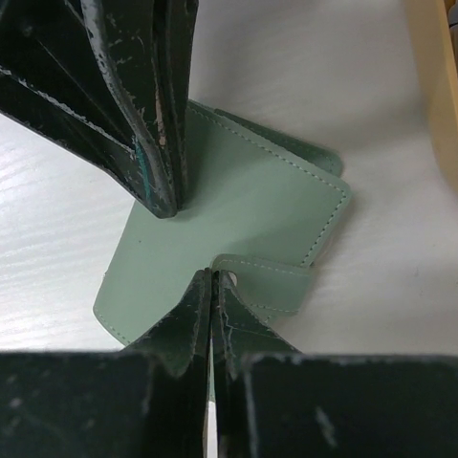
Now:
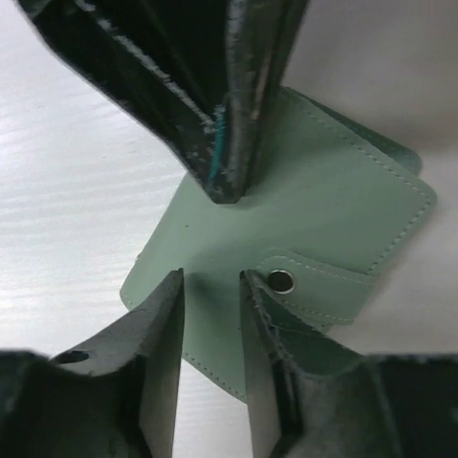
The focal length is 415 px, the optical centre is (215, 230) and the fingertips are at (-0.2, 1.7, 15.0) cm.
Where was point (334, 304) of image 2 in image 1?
[278, 298]
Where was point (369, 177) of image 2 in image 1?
[290, 180]
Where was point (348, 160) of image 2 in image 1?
[270, 167]
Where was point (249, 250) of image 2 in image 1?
[196, 256]
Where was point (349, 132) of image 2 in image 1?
[267, 142]
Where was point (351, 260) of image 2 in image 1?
[286, 255]
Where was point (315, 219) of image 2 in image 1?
[247, 223]
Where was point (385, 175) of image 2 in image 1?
[303, 176]
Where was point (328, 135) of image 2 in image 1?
[249, 147]
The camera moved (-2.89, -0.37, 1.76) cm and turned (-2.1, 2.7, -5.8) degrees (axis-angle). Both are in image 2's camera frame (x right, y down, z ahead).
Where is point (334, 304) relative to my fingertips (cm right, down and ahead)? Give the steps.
Match in image 1: (278, 298)
Lens distortion: small
Corrected for the turn = (278, 298) rotated by (2.1, -2.7, 5.8) degrees = (252, 287)
Shift in x = 252 - 334 = -82 px
Pixels from centre = 252 - 215 = 37 px
Depth = (focal length × move right - pixels from centre × move ahead) / shift = (415 × (-2.89) - 37 × 1.76) / (-82) = (-1199.35 - 65.12) / (-82) = -1264.47 / (-82) = 15.4 cm
Right of the camera = (x - centre x) × depth / focal length = (334 - 215) × 15.4 / 415 = 4.4 cm
Down from the camera = (y - centre y) × depth / focal length = (304 - 230) × 15.4 / 415 = 2.7 cm
Offset = (right, down, depth) - fingertips = (4.4, 2.7, 15.4) - (-0.2, 1.7, 15.0) = (4.6, 1.0, 0.4) cm
If I closed now, would that point be between the fingertips? maybe
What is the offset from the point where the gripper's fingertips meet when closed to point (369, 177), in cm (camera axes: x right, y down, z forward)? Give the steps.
Match in image 1: (290, 180)
Lens distortion: small
Corrected for the turn = (290, 180) rotated by (2.1, -2.7, 5.8) degrees = (276, 172)
Shift in x = 276 - 369 = -93 px
Pixels from centre = 276 - 215 = 61 px
Depth = (focal length × move right - pixels from centre × move ahead) / shift = (415 × (-2.89) - 61 × 1.76) / (-93) = (-1199.35 - 107.36) / (-93) = -1306.71 / (-93) = 14.1 cm
Right of the camera = (x - centre x) × depth / focal length = (369 - 215) × 14.1 / 415 = 5.2 cm
Down from the camera = (y - centre y) × depth / focal length = (177 - 230) × 14.1 / 415 = -1.8 cm
Offset = (right, down, depth) - fingertips = (5.2, -1.8, 14.1) - (-0.2, 1.7, 15.0) = (5.4, -3.5, -0.9) cm
If I closed now, would that point be between the fingertips? no
